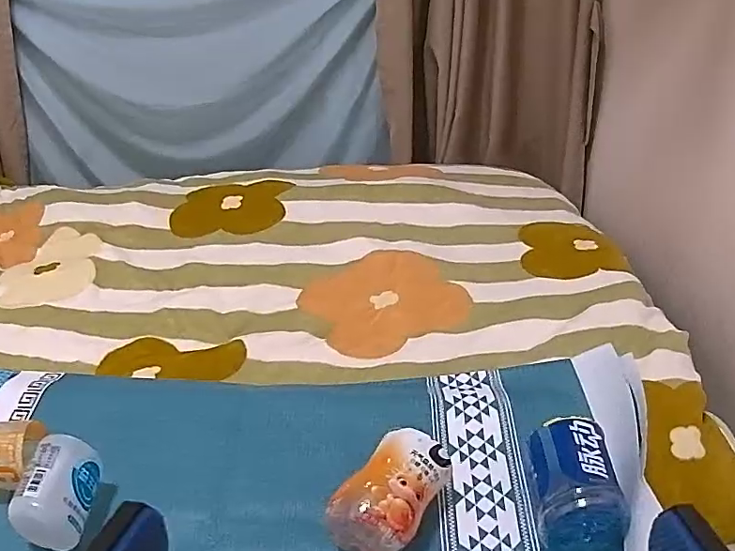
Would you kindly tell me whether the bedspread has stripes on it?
Yes, it has stripes.
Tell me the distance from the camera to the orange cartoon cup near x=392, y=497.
362mm
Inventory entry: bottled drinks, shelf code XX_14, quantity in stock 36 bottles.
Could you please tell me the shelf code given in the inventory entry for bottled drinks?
The shelf code is XX_14.
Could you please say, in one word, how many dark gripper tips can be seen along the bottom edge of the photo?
Two
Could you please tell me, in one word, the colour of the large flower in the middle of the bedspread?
Orange
